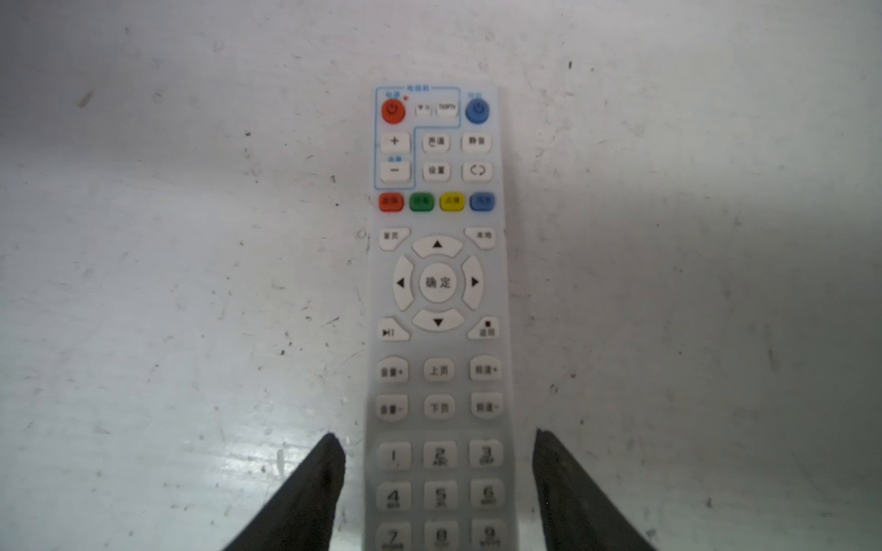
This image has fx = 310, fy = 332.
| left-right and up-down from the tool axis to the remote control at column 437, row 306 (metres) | 0.001 to the right and 0.030 up |
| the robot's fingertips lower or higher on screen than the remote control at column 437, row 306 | lower |
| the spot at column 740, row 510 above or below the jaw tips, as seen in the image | below |
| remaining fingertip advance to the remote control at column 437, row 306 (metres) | 0.027 |
